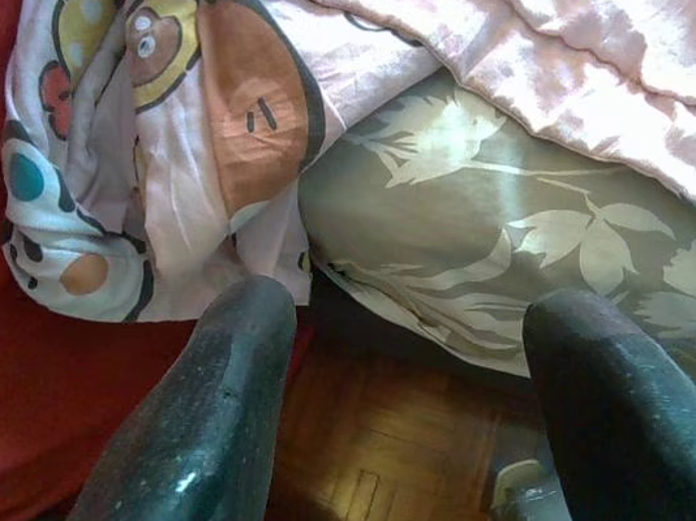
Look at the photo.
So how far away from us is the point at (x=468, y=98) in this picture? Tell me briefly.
30.9 cm, roughly.
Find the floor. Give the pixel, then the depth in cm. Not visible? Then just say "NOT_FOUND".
(x=383, y=478), 64.1 cm
